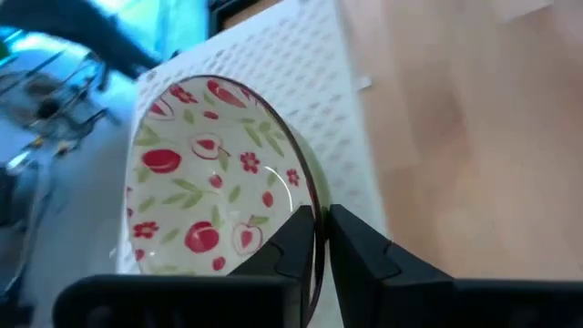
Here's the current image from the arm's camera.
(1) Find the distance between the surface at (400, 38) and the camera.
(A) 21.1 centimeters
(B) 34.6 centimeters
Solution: (B) 34.6 centimeters
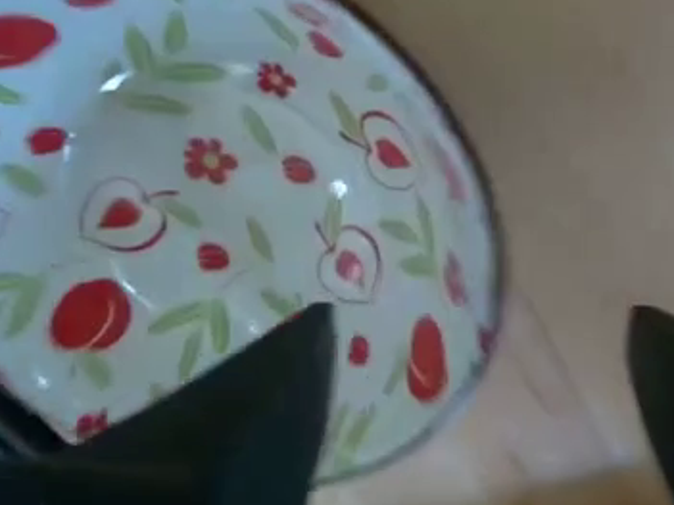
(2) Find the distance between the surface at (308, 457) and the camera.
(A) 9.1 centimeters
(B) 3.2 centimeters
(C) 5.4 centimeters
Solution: (A) 9.1 centimeters
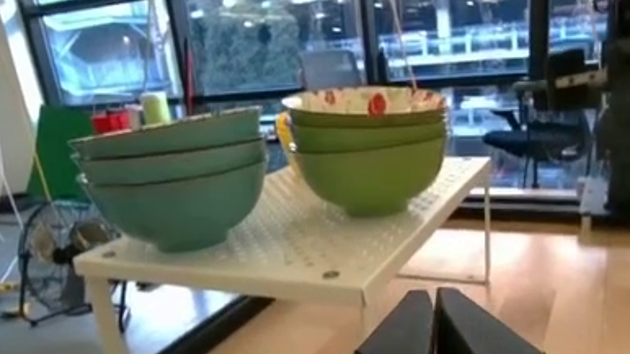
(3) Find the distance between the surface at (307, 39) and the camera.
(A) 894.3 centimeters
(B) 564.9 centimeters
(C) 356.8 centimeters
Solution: (C) 356.8 centimeters
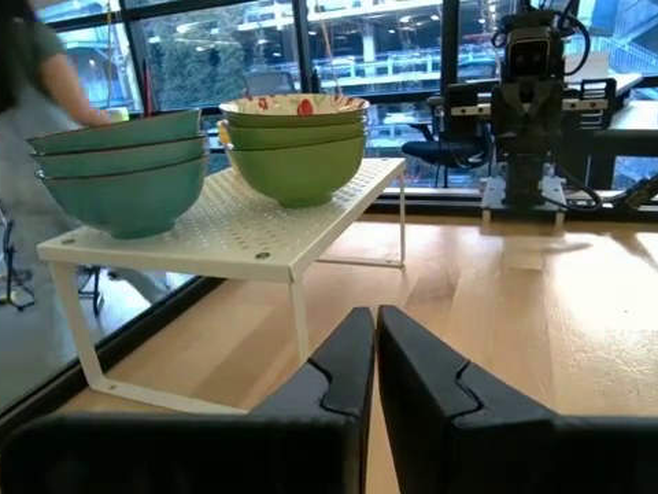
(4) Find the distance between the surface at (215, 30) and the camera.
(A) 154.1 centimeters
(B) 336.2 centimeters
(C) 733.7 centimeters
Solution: (B) 336.2 centimeters
